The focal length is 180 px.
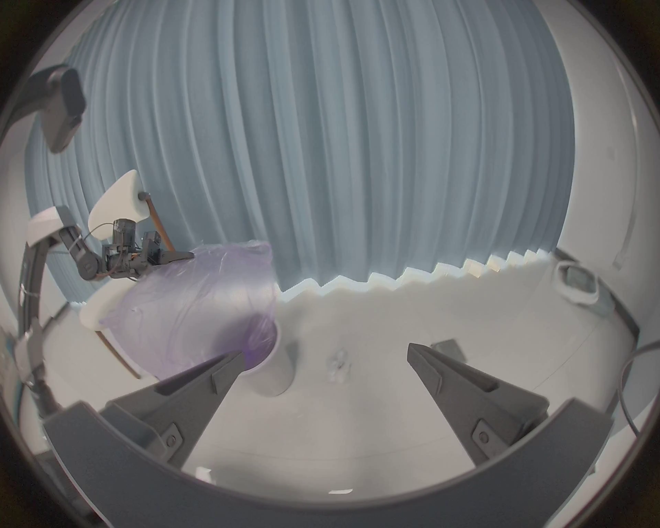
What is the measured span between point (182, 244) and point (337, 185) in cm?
85.8

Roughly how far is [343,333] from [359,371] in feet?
0.578

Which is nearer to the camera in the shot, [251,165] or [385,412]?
[385,412]

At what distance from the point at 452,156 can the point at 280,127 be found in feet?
2.389

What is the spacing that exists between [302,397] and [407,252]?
77.8 cm

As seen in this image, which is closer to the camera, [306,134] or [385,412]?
[385,412]

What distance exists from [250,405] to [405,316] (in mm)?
695

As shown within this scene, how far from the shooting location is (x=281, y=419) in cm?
44.7

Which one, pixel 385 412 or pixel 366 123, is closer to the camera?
pixel 385 412

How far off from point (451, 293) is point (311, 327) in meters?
0.695

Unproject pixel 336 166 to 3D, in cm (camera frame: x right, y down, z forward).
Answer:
(3.0, -40.2, 66.8)

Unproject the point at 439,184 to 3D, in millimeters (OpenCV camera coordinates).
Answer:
(486, -353, 661)

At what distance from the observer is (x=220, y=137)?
0.571 meters

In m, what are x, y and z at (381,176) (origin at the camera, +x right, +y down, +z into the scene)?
(0.216, -0.362, 0.664)

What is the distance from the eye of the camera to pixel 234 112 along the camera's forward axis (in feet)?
1.614

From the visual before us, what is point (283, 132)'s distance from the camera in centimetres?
60.8

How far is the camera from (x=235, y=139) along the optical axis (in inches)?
21.73

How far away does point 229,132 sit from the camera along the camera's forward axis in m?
0.578

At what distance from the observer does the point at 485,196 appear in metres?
0.645

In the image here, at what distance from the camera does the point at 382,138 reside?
0.579 m

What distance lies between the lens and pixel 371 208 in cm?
72.8
